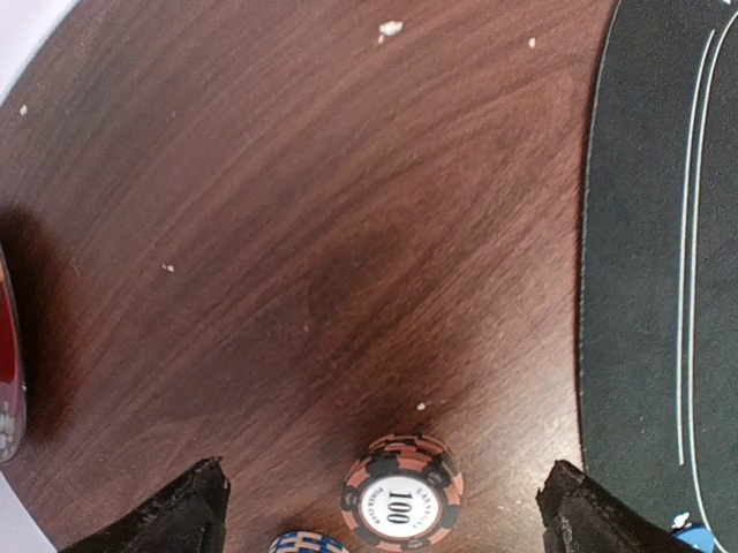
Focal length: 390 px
What's the distance between the point at 443,151 and the point at 529,154? Answer in meters.
Answer: The distance is about 0.031 m.
How far back from the lens is the point at 655,265? Answer in meters.
Answer: 0.121 m from the camera.
Say which is more distant from the camera: the point at 690,316 or the point at 198,440.
Answer: the point at 198,440
Is the point at 443,151 out past 0.06 m from the camera?
Answer: yes
I'd like the distance from the camera to the point at 529,154. Answer in meters.
Answer: Its depth is about 0.125 m.
